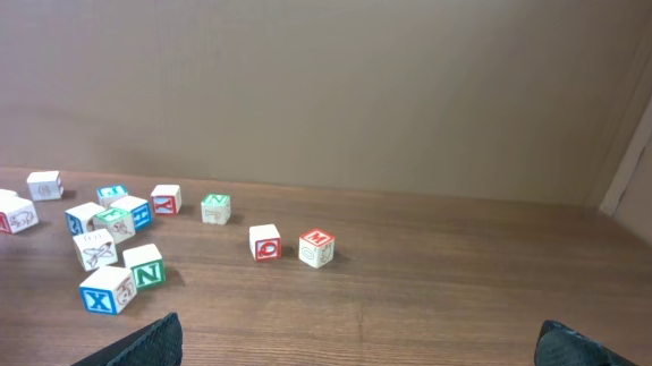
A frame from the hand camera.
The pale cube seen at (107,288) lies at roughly 31.7 cm from the camera.
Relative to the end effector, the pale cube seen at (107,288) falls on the left.
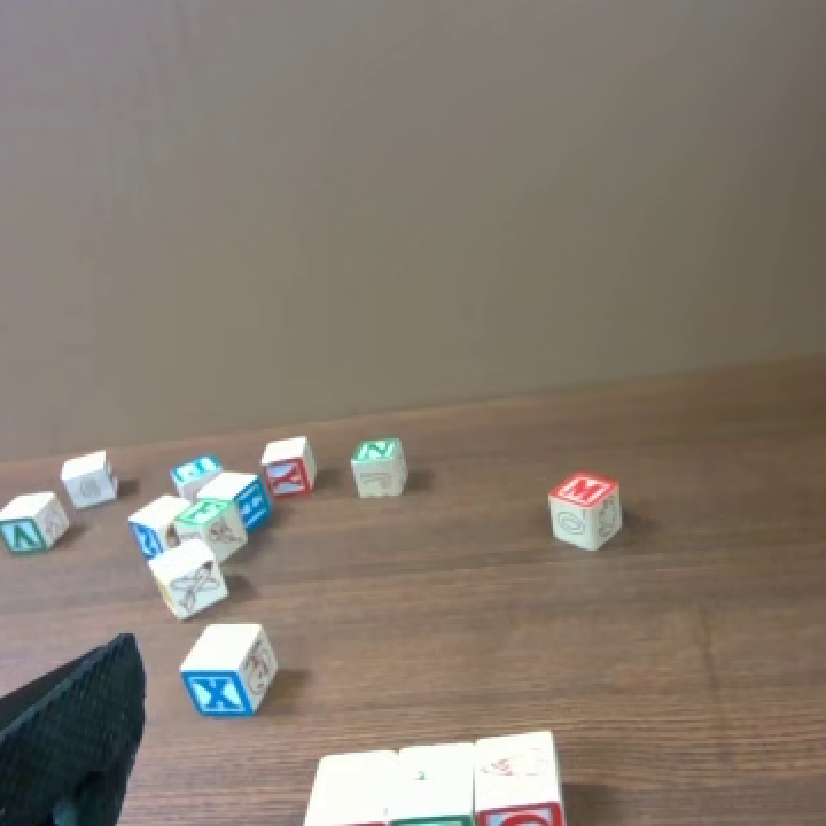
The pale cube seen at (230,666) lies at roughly 33.8 cm from the camera.
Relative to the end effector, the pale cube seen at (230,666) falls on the left.
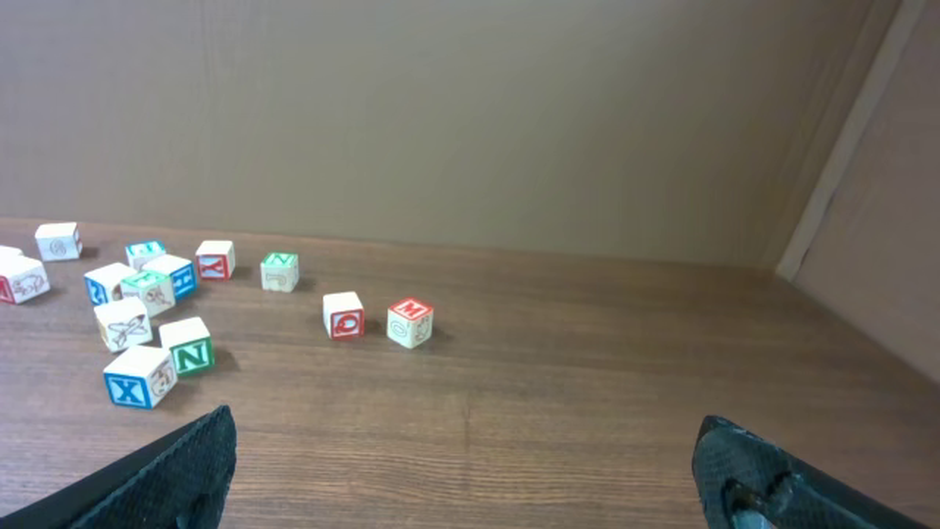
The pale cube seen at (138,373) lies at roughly 31.8 cm from the camera.
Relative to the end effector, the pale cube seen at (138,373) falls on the left.
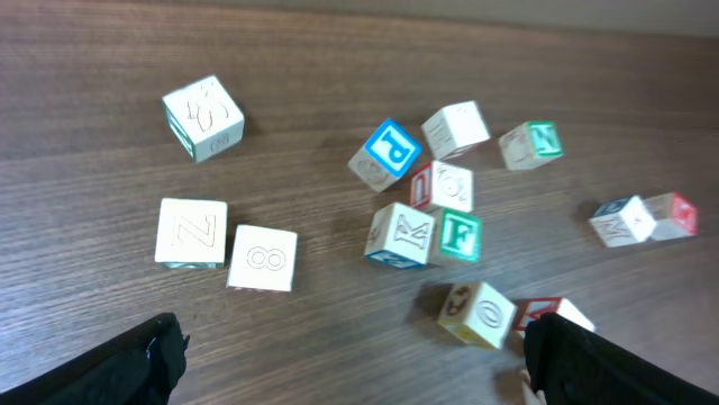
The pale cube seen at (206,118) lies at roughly 18.8 cm from the camera.
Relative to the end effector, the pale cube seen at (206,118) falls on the left.
